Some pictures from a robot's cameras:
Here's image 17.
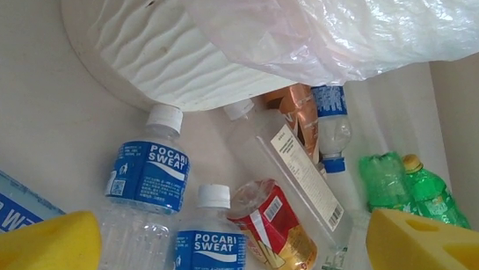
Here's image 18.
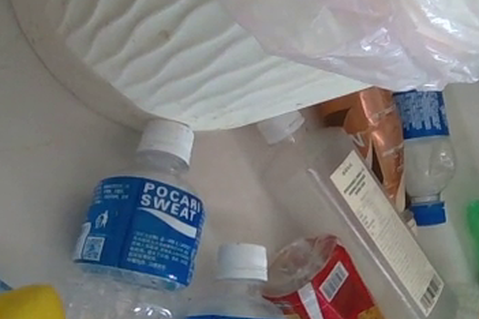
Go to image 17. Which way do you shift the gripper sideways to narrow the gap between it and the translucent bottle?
left
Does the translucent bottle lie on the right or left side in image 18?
left
